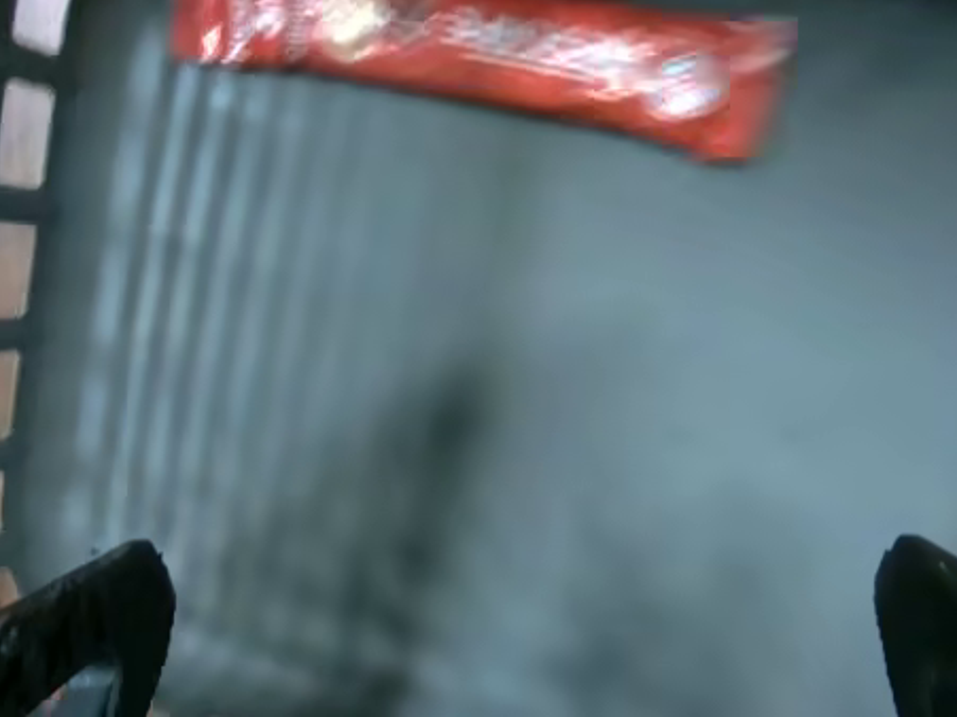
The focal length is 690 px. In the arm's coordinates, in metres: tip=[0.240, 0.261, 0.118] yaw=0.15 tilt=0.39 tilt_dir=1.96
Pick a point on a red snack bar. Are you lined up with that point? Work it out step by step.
Red snack bar: at (482, 49)
Spot straight below the gripper: (559, 431)
Error right in the image ≈ -0.020 m
Error up in the image ≈ 0.101 m
Image right, in the arm's axes = (cos(yaw), sin(yaw)) = (cos(0.15), sin(0.15)) = (0.989, 0.149)
Image up, in the arm's axes = (-sin(yaw), cos(yaw)) = (-0.149, 0.989)
Move = error right · image right + error up · image up = -0.020 · (0.989, 0.149) + 0.101 · (-0.149, 0.989) = (-0.035, 0.097) m
Target = tip + move = (0.240, 0.261) + (-0.035, 0.097) = (0.205, 0.358) m
Distance to move = √((-0.035)² + 0.097²) = 0.103 m
Lined up (within 0.02 m)? 0.103 ≥ 0.02, so no
